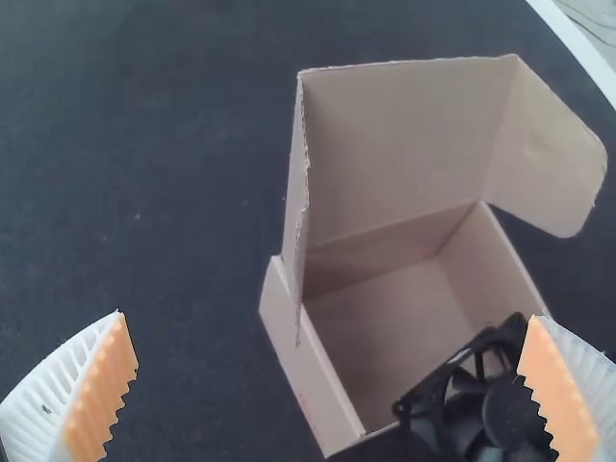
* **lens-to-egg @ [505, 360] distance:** No egg visible.
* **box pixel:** [385, 319]
